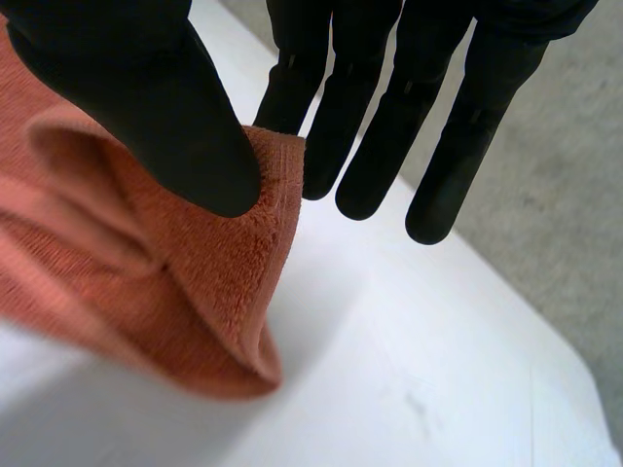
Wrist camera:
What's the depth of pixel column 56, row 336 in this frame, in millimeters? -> About 161 millimeters
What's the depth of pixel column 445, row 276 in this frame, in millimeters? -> About 441 millimeters
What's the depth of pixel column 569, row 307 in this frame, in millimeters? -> About 563 millimeters
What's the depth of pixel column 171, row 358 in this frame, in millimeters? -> About 184 millimeters
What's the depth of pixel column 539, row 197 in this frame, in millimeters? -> About 543 millimeters
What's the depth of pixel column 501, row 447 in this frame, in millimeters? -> About 290 millimeters
